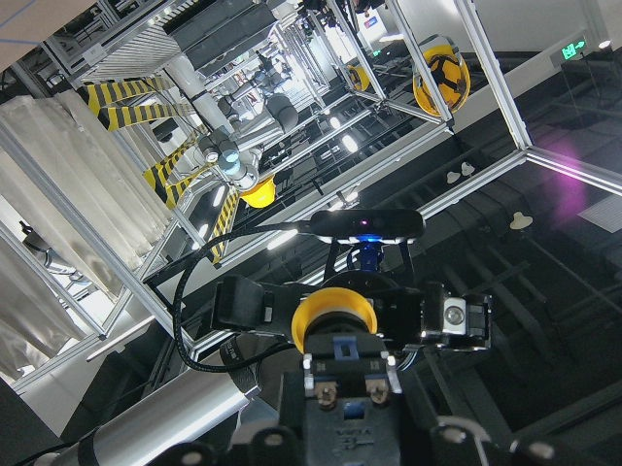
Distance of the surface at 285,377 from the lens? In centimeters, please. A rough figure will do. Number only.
15
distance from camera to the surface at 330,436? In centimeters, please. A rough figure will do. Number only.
12
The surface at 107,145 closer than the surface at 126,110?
no
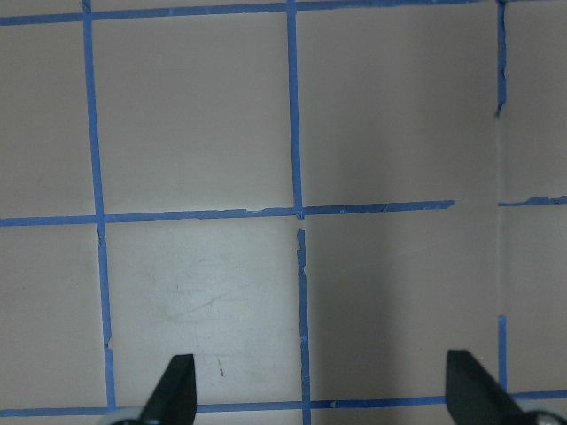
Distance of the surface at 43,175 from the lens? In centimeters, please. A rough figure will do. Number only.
49
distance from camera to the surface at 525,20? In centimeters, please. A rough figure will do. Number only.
48
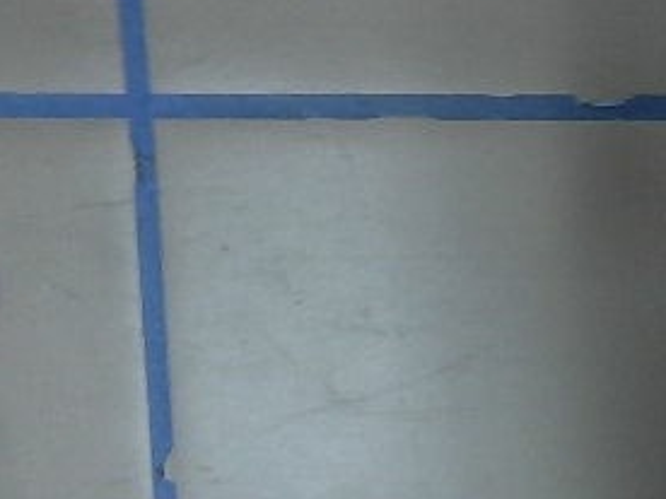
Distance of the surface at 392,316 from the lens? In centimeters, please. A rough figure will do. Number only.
47
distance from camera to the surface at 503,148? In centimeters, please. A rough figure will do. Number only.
45
